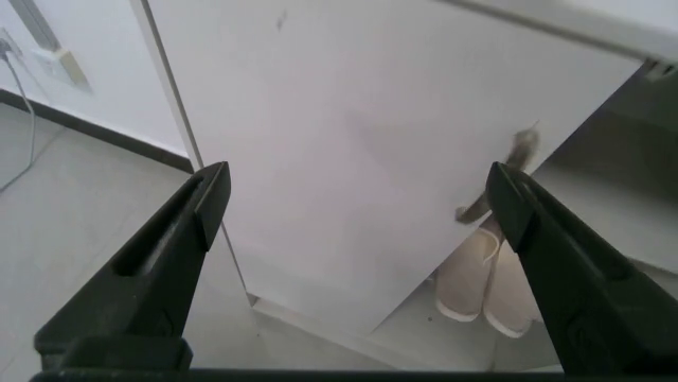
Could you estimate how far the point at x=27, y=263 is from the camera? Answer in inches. About 27.6 in from the camera.
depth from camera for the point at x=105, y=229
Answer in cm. Somewhere near 75.1 cm.
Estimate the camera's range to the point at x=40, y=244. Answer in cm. Its depth is about 72.3 cm.
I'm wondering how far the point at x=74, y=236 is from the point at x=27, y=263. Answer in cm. About 9.3 cm apart.
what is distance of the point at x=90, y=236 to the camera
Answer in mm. Close to 740 mm.
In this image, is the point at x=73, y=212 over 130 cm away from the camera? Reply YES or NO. NO
